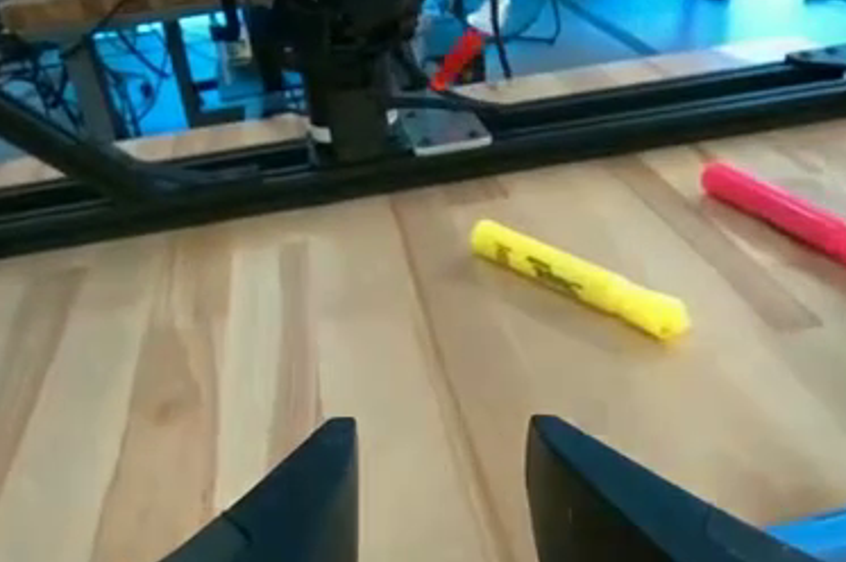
Q: Do I correct left or right to get aligned with the yellow marker?
A: right
Q: Would the hand remain short of the yellow marker following a 17 in forward move along its axis?
A: no
